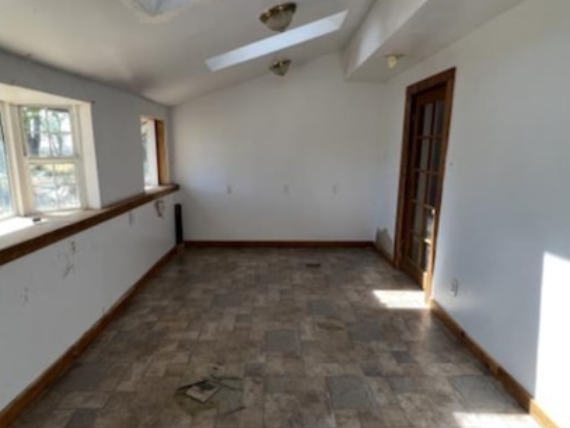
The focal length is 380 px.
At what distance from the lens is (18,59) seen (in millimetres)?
2252

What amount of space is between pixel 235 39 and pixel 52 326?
2486 millimetres

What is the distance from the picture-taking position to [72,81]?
111 inches

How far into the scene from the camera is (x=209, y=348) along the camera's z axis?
2.77 m

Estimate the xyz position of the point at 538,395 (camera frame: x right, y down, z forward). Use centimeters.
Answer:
(137, 99, 208)

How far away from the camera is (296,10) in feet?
9.36

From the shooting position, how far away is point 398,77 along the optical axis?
479cm

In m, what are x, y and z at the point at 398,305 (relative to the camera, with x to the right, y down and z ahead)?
(1.06, 0.87, 3.61)

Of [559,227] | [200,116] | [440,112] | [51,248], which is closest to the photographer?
[559,227]

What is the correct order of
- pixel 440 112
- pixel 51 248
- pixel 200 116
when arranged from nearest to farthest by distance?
pixel 51 248 → pixel 440 112 → pixel 200 116

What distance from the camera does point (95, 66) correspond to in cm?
271

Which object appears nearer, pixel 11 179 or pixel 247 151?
pixel 11 179

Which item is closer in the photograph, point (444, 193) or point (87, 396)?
point (87, 396)

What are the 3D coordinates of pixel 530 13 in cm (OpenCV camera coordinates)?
(135, -110, 222)

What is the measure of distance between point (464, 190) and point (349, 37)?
2415mm

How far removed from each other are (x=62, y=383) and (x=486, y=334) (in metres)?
2.79

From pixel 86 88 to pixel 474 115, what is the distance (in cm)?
294

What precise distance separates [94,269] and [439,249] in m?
2.93

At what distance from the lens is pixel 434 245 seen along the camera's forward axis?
3587 millimetres

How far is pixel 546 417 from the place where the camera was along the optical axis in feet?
6.53

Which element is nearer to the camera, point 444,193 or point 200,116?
point 444,193

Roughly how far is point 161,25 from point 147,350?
2165 mm

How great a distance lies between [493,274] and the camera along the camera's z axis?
259 cm
